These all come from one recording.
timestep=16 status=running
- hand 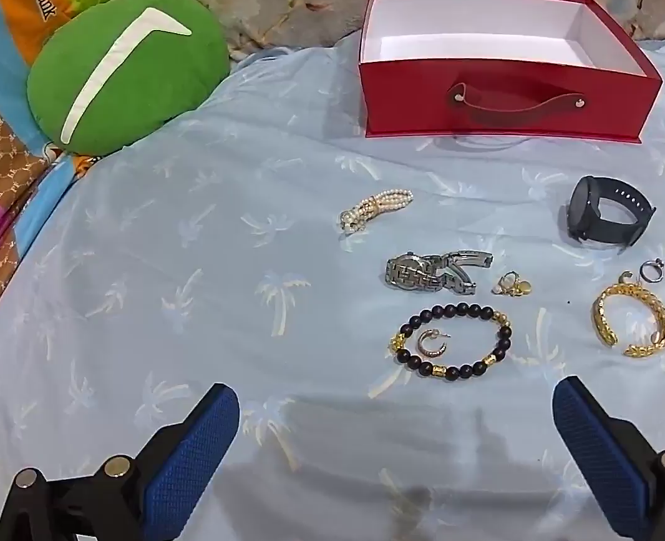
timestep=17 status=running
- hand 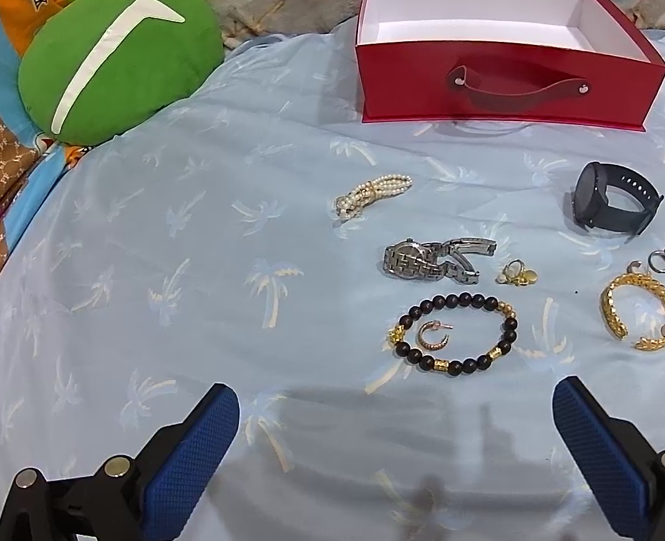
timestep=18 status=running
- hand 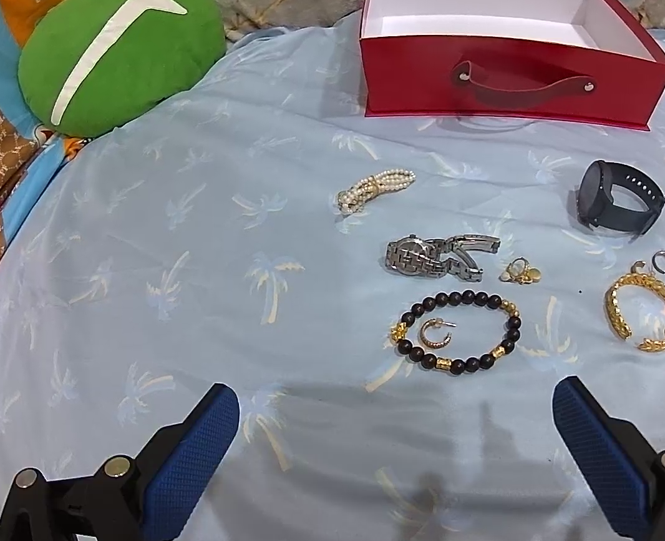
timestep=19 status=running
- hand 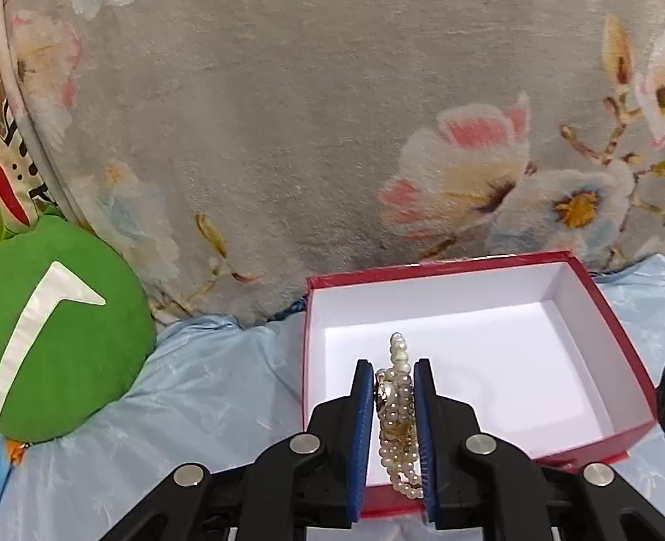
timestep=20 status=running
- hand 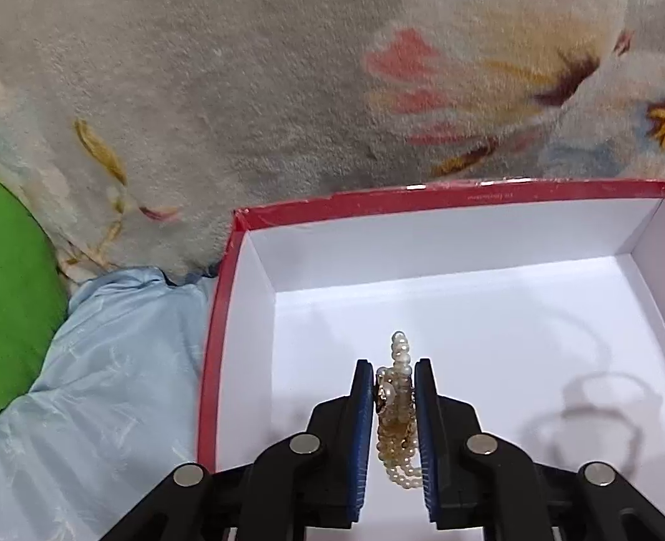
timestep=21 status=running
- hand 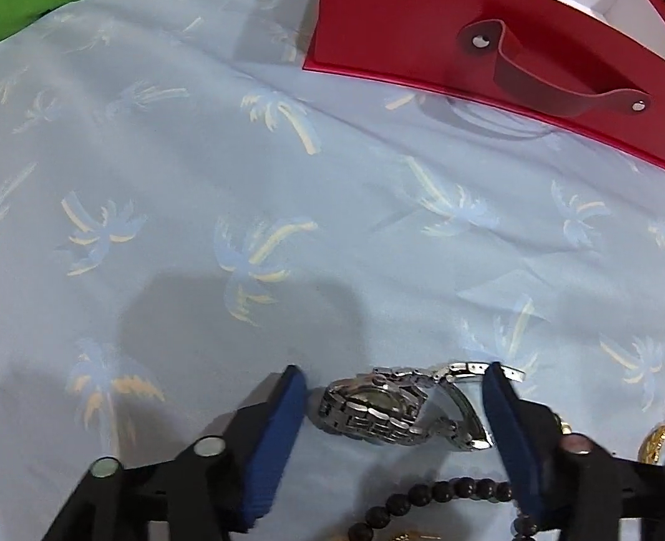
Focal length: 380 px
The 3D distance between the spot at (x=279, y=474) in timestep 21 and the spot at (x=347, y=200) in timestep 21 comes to 12 centimetres.
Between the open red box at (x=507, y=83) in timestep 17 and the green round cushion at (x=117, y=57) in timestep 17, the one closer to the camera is the open red box.
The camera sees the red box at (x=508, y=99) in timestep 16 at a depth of 32 centimetres.
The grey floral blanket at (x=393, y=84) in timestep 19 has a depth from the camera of 34 centimetres.
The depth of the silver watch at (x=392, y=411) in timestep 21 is 11 centimetres.
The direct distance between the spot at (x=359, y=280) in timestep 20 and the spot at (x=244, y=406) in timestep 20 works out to 13 centimetres.
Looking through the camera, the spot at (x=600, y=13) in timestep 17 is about 34 centimetres away.
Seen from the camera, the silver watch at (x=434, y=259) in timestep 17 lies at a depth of 24 centimetres.
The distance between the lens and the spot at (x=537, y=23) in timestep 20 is 17 centimetres.
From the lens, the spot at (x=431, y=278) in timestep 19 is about 44 centimetres away.
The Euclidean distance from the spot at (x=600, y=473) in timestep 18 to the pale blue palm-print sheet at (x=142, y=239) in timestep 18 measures 35 centimetres.
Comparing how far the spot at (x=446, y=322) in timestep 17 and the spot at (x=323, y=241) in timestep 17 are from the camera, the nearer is the spot at (x=446, y=322) in timestep 17.
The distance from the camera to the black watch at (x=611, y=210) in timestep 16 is 27 centimetres.
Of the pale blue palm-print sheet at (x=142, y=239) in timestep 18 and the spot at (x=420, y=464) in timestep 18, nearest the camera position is the spot at (x=420, y=464) in timestep 18.
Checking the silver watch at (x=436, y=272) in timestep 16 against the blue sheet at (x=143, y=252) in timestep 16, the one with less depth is the silver watch.
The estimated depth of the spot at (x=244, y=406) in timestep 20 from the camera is 20 centimetres.
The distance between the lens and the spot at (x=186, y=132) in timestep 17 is 44 centimetres.
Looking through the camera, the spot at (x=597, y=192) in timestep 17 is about 22 centimetres away.
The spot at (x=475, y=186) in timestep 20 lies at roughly 22 centimetres from the camera.
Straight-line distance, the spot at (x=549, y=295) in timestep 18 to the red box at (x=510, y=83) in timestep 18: 22 centimetres.
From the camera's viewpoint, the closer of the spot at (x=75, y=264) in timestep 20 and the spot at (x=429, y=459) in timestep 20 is the spot at (x=429, y=459) in timestep 20.
